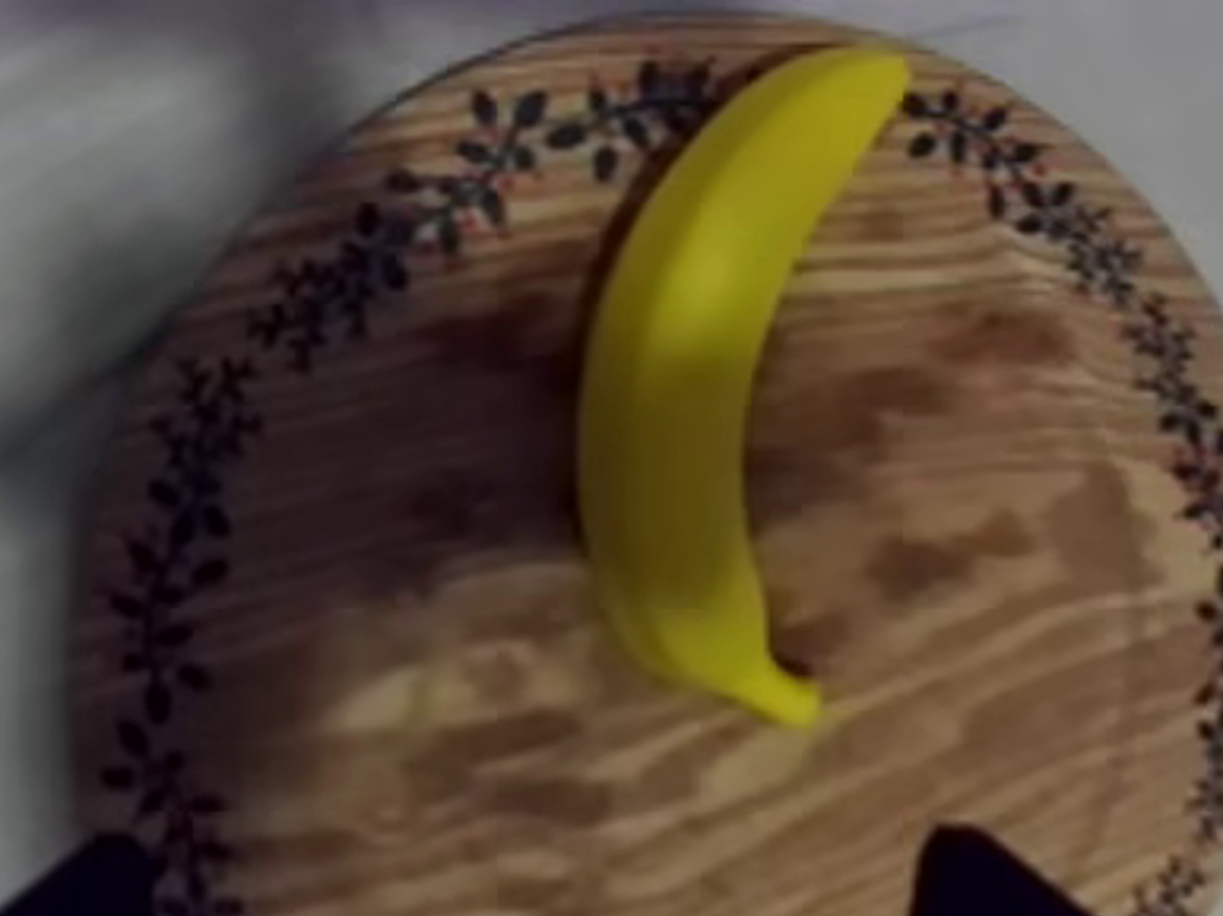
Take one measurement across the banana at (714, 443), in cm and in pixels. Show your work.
Actual span ≈ 12.7 cm
Opposite edges: (681, 683), (767, 71)
Apparent span = √((767 - 681)² + (683 - 71)²) = 618 px
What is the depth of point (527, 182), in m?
0.244
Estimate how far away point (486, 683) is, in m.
0.270
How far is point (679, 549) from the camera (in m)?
0.240
